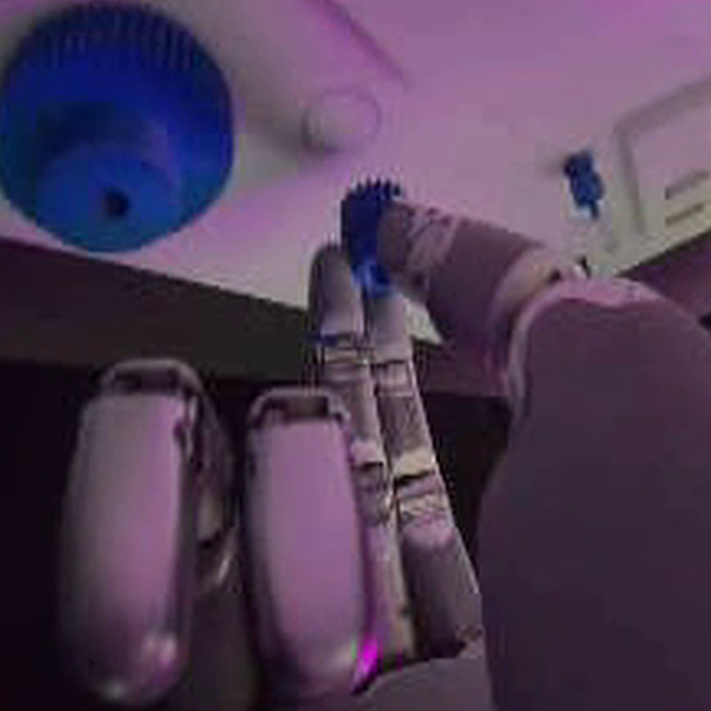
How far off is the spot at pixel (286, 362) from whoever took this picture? 12.3 inches
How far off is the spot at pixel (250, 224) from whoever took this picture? 6.4 inches
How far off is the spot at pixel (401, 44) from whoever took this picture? 4.1 inches
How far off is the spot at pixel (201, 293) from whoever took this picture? 8.3 inches
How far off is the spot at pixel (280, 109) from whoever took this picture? 4.7 inches
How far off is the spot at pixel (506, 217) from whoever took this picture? 7.7 inches
